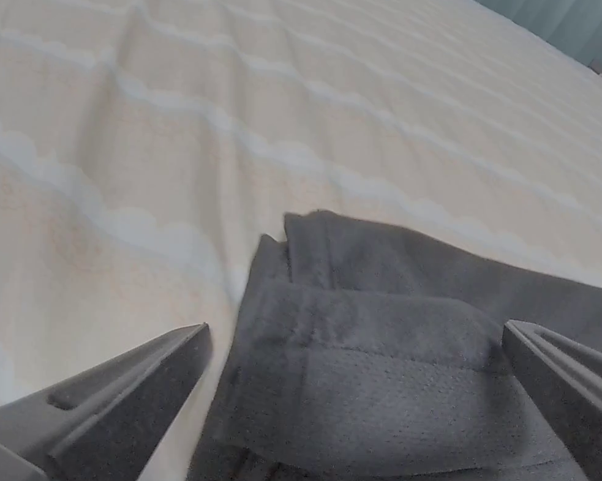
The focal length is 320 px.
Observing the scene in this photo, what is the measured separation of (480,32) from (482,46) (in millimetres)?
124

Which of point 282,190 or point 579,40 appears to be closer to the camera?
point 282,190

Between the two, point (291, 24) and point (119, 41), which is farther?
point (291, 24)

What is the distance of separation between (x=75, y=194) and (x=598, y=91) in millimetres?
1129

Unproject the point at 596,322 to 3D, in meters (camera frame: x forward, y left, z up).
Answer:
(0.130, -0.157, -0.054)

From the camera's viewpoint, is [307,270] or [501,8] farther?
[501,8]

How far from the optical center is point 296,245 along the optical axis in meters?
0.12

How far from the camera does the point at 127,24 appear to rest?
0.19m

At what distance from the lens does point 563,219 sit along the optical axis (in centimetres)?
19.9

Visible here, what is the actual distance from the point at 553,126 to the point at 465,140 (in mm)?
208

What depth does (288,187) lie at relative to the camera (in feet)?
0.51

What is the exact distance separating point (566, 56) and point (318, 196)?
134.9 cm

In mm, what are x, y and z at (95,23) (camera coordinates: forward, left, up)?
(189, 165, 154)

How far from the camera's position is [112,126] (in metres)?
0.15

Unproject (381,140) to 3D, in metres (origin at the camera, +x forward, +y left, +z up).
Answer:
(0.194, -0.051, 0.064)

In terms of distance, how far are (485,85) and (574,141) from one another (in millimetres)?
144

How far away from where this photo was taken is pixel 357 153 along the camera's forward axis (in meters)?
0.18

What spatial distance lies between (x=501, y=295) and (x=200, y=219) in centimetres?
14.1

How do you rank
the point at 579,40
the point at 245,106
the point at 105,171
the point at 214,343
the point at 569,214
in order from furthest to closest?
1. the point at 579,40
2. the point at 569,214
3. the point at 245,106
4. the point at 105,171
5. the point at 214,343

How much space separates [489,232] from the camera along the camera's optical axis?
17.2cm

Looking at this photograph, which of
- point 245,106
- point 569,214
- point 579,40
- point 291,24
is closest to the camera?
point 245,106

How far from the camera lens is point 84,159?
0.430ft

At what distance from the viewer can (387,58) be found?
271 mm
